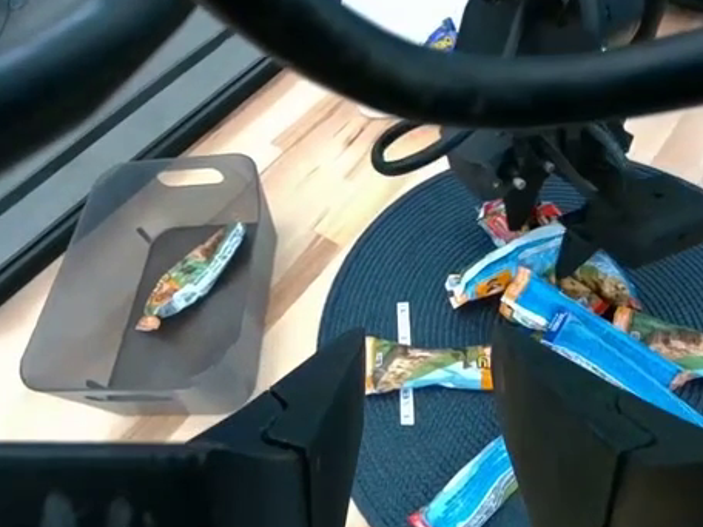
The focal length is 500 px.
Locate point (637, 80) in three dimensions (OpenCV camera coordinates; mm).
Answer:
(36, -23, 60)

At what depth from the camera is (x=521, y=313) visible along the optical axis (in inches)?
14.06

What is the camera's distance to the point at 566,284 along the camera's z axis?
1.217 feet

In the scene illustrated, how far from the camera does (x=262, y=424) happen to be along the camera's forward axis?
6.5 cm

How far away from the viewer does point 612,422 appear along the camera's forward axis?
0.062 m

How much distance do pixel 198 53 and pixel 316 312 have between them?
1.993 metres

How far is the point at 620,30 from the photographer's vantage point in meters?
0.209

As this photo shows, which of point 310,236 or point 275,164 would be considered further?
point 275,164

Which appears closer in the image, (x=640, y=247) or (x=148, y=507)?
(x=148, y=507)

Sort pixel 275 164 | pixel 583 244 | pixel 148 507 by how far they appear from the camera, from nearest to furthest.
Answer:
pixel 148 507 → pixel 583 244 → pixel 275 164

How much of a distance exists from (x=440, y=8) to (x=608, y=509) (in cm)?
58.2

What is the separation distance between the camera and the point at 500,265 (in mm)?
372

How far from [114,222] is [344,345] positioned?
0.398 meters

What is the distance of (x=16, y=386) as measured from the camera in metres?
0.424

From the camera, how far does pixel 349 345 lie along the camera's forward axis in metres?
0.095

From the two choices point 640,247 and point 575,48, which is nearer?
point 575,48

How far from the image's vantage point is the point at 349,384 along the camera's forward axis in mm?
83

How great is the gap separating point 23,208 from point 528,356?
202.2cm

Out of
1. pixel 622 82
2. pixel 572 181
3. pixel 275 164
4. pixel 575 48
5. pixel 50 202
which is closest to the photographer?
pixel 622 82

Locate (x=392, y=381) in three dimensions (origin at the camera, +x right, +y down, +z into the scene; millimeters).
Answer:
(30, 84, 353)

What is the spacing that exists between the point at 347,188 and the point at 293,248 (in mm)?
81

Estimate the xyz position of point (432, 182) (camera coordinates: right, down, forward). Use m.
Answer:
(0.077, -0.076, 0.467)

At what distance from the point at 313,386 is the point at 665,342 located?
340mm
